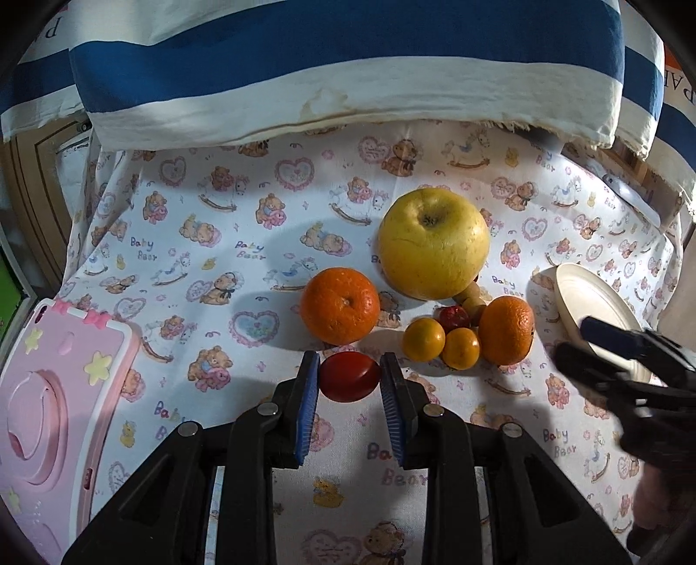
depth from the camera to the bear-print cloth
24.1 cm
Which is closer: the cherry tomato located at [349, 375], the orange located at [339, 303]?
the cherry tomato
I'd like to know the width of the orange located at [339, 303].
4.8 cm
